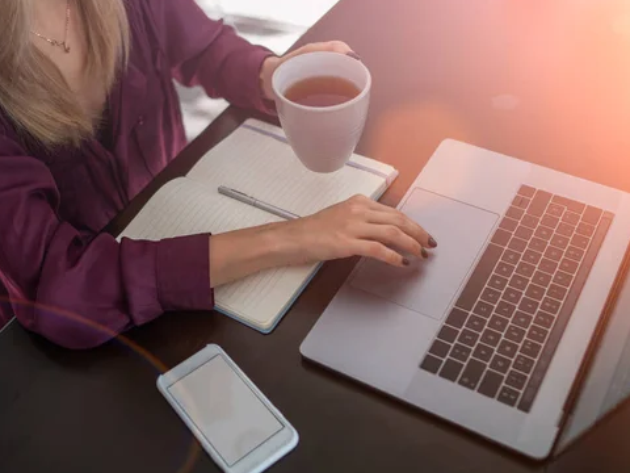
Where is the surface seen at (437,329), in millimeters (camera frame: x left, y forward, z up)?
(-123, 651, -93)

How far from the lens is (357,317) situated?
670 millimetres

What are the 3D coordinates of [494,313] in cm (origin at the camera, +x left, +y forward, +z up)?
(-18, 66, -8)

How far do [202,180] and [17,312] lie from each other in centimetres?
27

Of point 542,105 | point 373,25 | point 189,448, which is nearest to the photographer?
point 189,448

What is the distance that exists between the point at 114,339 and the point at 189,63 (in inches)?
21.1

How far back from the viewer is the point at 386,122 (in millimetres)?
896

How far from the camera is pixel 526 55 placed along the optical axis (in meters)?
0.97

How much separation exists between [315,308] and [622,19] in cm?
70

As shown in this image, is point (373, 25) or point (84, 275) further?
point (373, 25)

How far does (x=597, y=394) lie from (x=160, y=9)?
83 cm

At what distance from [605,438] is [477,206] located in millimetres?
342

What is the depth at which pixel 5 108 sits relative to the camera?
786mm

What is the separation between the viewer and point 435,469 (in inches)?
22.6

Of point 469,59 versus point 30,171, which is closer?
point 30,171

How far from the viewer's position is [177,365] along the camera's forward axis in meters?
0.66

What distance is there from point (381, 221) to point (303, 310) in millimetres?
128

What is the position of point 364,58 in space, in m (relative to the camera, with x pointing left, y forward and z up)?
(-0.08, 1.00, 0.27)

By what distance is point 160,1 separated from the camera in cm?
101

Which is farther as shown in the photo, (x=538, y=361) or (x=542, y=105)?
(x=542, y=105)

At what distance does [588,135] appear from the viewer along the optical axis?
84 centimetres

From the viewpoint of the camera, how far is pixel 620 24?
0.99m

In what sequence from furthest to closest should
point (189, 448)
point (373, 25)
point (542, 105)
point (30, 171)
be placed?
point (373, 25)
point (542, 105)
point (30, 171)
point (189, 448)
